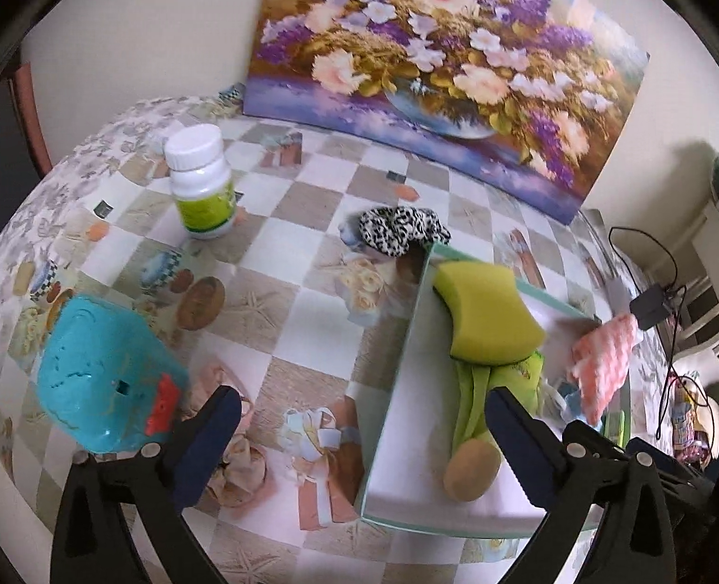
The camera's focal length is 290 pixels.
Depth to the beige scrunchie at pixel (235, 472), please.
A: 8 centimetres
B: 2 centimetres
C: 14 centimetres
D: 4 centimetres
C
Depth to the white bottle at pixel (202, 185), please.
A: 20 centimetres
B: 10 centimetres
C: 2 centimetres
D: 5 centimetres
A
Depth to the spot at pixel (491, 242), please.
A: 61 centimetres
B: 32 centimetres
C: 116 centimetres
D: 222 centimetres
B
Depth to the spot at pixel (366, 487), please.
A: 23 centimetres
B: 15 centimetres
B
